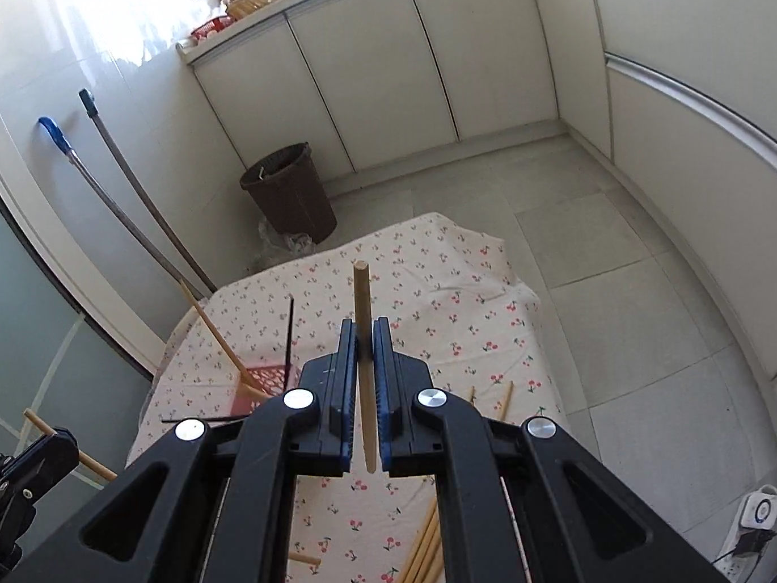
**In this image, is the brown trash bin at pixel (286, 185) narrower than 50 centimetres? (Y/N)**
Y

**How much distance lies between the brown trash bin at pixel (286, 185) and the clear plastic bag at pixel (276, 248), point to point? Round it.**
Straight line: 23 centimetres.

